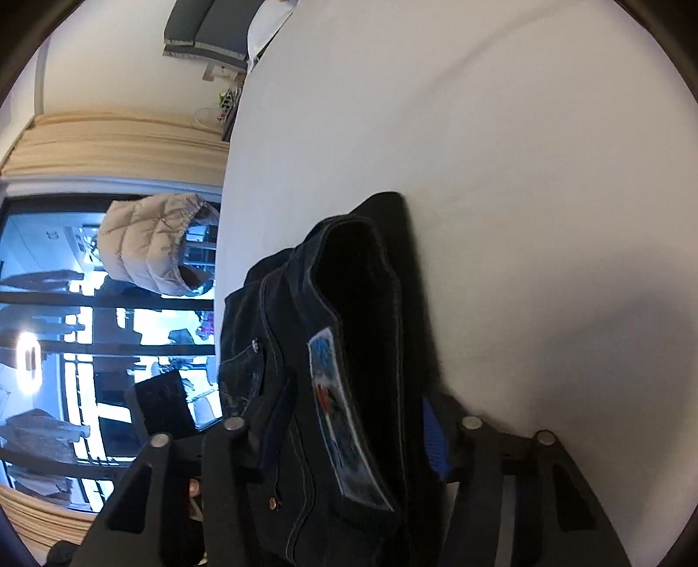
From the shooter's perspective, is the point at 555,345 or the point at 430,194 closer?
the point at 555,345

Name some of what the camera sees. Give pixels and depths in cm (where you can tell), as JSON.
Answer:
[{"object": "headboard", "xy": [204, 31]}, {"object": "beige jacket", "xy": [148, 244], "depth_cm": 94.2}]

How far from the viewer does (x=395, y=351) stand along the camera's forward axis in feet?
0.35

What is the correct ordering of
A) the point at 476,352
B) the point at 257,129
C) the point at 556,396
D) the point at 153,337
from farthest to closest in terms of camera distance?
the point at 153,337
the point at 257,129
the point at 476,352
the point at 556,396

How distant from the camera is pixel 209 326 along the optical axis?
98.33 inches

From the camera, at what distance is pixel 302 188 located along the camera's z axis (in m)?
0.23

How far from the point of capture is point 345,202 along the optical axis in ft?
0.57

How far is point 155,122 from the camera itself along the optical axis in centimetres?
118.7

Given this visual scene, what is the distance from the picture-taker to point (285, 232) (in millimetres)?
254

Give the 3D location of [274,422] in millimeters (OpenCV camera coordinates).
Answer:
(-25, 41, 81)

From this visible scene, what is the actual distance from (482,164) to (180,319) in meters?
2.93

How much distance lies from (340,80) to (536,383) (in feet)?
0.92

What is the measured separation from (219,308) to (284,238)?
0.35m

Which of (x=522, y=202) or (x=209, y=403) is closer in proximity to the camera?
(x=522, y=202)

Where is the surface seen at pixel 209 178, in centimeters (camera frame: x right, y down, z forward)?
(-89.3, -78.5, 140.0)

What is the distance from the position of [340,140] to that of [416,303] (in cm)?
15.0

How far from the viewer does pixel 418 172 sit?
0.12 m

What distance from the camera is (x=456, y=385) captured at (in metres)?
0.10
